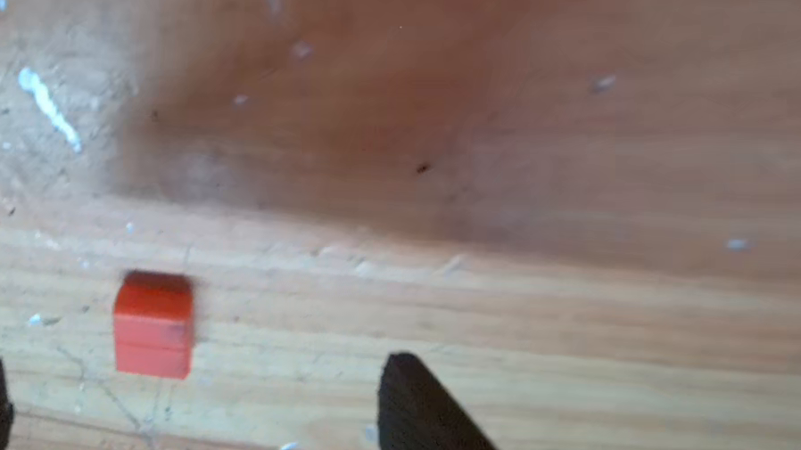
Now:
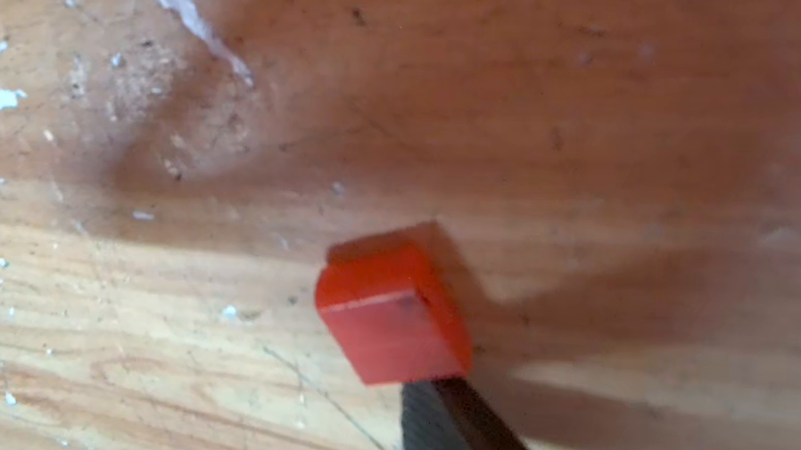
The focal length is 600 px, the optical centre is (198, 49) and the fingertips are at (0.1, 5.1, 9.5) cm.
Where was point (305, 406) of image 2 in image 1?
[83, 393]
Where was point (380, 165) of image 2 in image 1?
[159, 213]
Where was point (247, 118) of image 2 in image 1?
[72, 173]
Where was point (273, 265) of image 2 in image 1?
[75, 281]
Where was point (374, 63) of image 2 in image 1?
[163, 146]
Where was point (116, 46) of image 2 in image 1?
out of view
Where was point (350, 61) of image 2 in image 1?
[148, 142]
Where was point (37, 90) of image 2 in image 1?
out of view
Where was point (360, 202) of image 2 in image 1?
[143, 237]
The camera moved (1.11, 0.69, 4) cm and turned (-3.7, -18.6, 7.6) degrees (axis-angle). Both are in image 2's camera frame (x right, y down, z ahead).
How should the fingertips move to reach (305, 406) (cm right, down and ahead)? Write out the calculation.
Match in image 1: (83, 393)
Lens distortion: small, but non-square pixels can throw off triangulation
Estimated depth ≈ 11.1 cm
Right of the camera ≈ 2.0 cm
Down from the camera ≈ 6.2 cm
From the fingertips = (right, down, depth) - fingertips = (2.0, 6.2, 11.1) - (0.1, 5.1, 9.5) = (1.9, 1.1, 1.6) cm
Would closing now pinch that exact spot? maybe
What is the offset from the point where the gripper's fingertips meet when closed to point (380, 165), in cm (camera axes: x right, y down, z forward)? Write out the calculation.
Match in image 1: (159, 213)
Lens distortion: small
Without the rotation = (159, 213) rotated by (3.7, 18.6, -7.6) degrees = (376, 168)
Disparity in x = 376 - 380 = -4 px, too small to triangulate
Estimated depth ≈ 8.5 cm
Right of the camera = (x - centre x) * depth / focal length = (380 - 198) * 8.5 / 600 = 2.6 cm
Down from the camera = (y - centre y) * depth / focal length = (165 - 49) * 8.5 / 600 = 1.6 cm
From the fingertips = (right, down, depth) - fingertips = (2.6, 1.6, 8.5) - (0.1, 5.1, 9.5) = (2.5, -3.5, -1.0) cm
Would closing now pinch that exact spot? no
